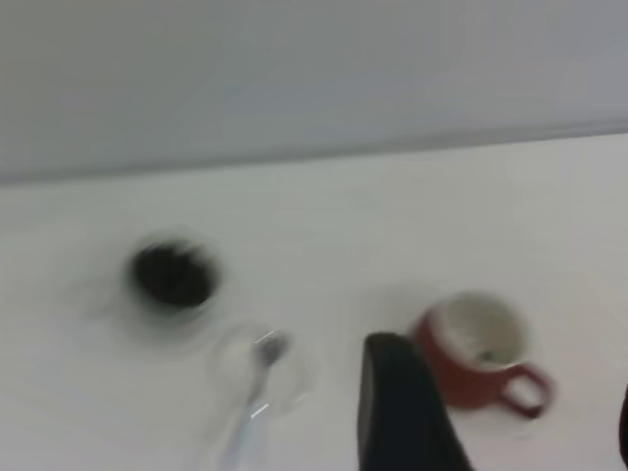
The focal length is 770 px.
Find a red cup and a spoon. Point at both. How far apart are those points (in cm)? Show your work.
Red cup: pixel (469, 337), depth ~ 65.9 cm
Spoon: pixel (269, 350), depth ~ 70.0 cm
Offset in the image plane ~ 16.8 cm
Depth offset = 70.0 - 65.9 = 4.1 cm
Total distance = sqrt(offset in the image plane**2 + depth offset**2) = sqrt(16.8**2 + 4.1**2) = 17.3 cm
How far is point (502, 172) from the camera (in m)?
0.879
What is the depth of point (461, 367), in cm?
61.8
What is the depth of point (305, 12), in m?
0.706
